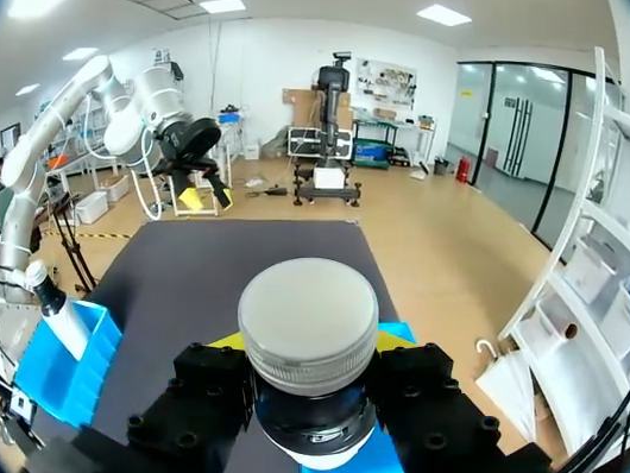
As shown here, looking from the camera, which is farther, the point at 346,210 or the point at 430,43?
the point at 430,43

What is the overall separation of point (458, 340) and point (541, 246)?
7.233 feet

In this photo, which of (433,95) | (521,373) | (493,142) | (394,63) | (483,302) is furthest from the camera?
(433,95)

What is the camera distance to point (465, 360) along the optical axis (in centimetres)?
110.9

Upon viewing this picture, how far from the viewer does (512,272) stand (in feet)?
5.79

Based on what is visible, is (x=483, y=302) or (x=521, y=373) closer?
(x=521, y=373)

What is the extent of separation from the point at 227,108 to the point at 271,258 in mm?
3534

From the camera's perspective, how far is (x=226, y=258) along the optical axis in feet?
1.86

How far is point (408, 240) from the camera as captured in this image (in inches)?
84.26

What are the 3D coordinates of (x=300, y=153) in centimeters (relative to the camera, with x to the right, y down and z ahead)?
(-22.1, -119.8, 351.3)

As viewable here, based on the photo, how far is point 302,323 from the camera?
74mm

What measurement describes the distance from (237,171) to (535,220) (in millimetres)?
4221

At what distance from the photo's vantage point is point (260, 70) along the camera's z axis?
3.39 metres

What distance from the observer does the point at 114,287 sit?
1.426 feet

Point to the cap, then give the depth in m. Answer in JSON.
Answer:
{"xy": [309, 315], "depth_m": 0.076}

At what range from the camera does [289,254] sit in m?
0.60

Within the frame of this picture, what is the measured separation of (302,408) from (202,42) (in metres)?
4.78

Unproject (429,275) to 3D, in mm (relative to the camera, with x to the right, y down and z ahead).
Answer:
(865, 293, 1751)
